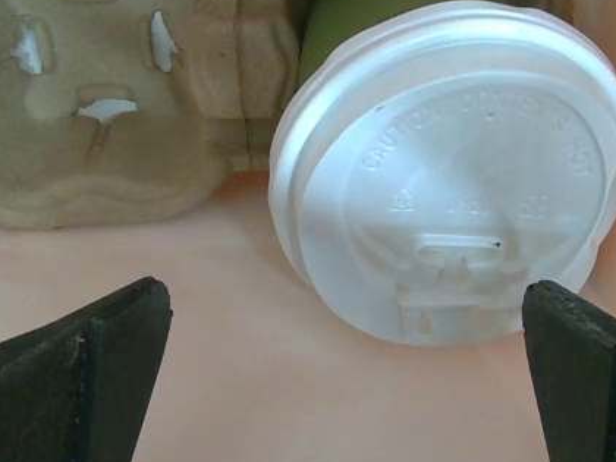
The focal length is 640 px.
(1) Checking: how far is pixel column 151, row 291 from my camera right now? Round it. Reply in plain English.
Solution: The picture puts pixel column 151, row 291 at a depth of 6 in.
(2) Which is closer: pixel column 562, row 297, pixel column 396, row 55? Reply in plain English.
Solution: In this photo, of pixel column 562, row 297 and pixel column 396, row 55, the one closer to the camera is pixel column 562, row 297.
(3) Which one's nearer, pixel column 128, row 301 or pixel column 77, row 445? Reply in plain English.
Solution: Weighing pixel column 128, row 301 against pixel column 77, row 445 for camera distance, the nearer is pixel column 77, row 445.
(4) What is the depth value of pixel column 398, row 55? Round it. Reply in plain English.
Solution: Relative to the camera, pixel column 398, row 55 sits at a depth of 6 in.
